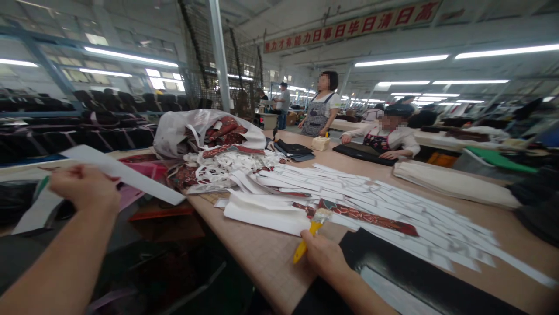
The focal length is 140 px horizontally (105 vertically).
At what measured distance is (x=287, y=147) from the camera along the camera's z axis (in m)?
0.960

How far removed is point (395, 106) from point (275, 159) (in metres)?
1.063

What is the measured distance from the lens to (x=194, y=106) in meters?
1.413

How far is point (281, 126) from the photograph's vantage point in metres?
4.358

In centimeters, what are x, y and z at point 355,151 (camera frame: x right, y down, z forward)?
(55.6, -8.3, 102.3)

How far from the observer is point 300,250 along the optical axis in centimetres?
30.1

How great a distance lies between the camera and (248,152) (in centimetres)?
61.8

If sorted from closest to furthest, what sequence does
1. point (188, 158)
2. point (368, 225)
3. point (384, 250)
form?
point (384, 250)
point (368, 225)
point (188, 158)

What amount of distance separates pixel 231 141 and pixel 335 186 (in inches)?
21.92

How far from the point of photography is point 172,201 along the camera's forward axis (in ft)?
1.274

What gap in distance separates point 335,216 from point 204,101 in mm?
1692

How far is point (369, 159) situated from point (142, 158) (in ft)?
4.321

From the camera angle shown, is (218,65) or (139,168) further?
(218,65)

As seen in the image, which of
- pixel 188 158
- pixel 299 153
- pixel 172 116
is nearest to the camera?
pixel 172 116

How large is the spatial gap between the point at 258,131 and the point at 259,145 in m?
0.111

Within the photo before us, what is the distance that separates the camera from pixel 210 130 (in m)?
0.646

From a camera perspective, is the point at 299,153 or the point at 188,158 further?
the point at 299,153

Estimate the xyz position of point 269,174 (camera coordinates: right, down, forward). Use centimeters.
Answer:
(-5.2, 8.9, 62.2)

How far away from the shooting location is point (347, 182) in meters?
0.637

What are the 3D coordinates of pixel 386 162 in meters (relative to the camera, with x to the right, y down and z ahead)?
(0.705, 0.028, 0.917)

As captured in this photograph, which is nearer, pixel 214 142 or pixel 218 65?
pixel 214 142

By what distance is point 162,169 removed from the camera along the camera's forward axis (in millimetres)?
628

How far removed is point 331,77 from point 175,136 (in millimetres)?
1586
